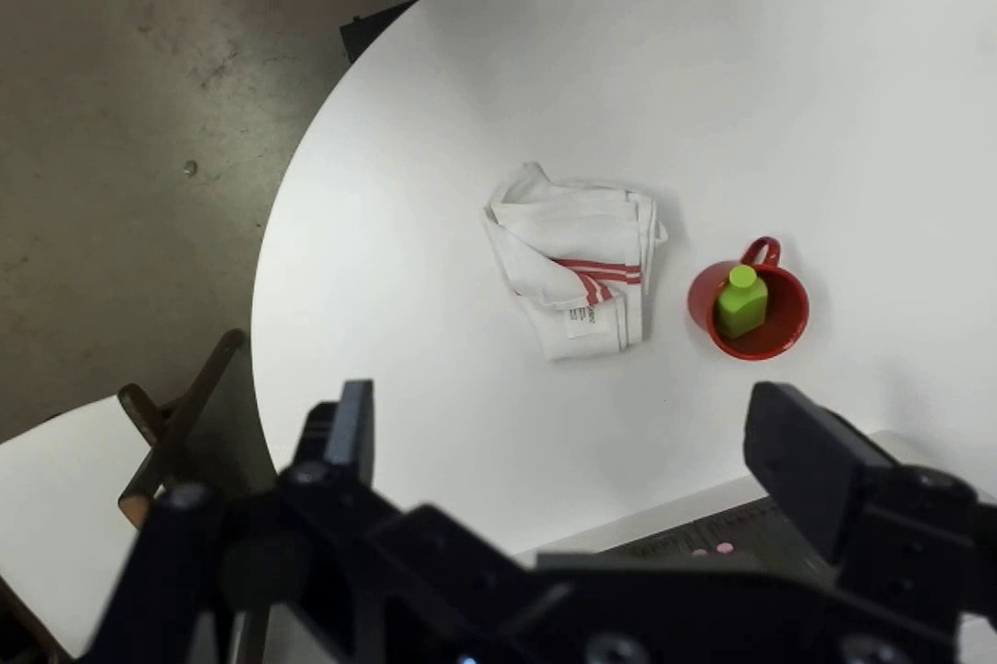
from the camera's view, the white towel at x=577, y=231 is, relative to the red mug, on the left.
The red mug is the target; the vertical direction the white towel at x=577, y=231 needs to travel in the image is down.
